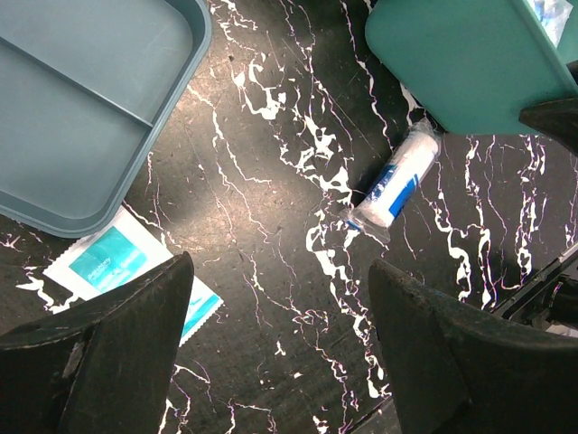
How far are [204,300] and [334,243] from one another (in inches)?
4.63

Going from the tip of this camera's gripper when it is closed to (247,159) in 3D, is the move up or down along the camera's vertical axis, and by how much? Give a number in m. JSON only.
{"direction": "up", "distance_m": 0.062}

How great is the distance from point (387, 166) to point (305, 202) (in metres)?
0.076

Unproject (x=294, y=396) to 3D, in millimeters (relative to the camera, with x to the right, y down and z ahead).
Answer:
(11, 158, 316)

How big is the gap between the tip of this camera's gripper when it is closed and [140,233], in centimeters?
12.4

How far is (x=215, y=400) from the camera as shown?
0.281 m

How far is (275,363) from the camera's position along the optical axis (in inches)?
11.81

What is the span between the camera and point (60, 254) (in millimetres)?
216

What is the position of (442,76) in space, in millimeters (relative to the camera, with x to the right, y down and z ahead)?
(120, -108, 264)

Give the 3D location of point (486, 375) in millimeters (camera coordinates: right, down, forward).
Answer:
(36, 27, 62)

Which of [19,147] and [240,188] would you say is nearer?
[19,147]

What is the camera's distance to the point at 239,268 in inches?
10.64

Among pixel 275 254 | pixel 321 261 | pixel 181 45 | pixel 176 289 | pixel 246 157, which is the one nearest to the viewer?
pixel 176 289

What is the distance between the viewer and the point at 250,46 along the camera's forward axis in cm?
24.3

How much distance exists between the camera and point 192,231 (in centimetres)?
24.9

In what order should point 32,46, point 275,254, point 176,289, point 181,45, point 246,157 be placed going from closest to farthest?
point 176,289, point 32,46, point 181,45, point 246,157, point 275,254

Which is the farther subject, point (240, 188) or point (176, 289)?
point (240, 188)

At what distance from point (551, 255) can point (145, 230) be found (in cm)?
49.9

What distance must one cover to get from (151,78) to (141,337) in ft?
0.577

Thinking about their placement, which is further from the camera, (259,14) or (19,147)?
(259,14)

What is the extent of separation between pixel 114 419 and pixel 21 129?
182 millimetres

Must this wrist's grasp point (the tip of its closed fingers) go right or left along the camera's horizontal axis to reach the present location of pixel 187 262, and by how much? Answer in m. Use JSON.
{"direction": "left", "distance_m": 0.037}

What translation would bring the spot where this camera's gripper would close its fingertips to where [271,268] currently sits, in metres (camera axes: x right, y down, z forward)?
(-0.007, 0.020, 0.132)

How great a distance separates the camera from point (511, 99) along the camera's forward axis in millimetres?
242

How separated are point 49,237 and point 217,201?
106mm

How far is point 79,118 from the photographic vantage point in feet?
0.675

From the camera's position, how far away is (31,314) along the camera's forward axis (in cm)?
21.4
